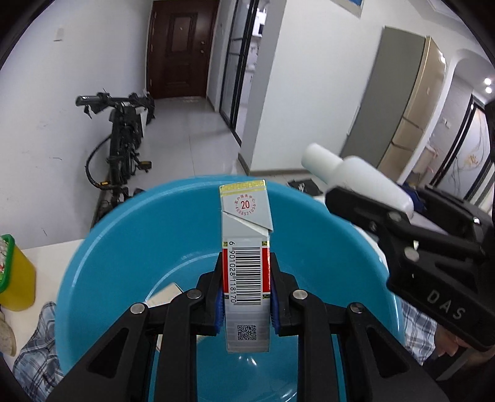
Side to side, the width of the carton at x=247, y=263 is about 2.1 centimetres.
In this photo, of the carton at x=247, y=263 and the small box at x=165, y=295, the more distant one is the small box.
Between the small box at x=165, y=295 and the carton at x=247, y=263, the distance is 17.6 centimetres.
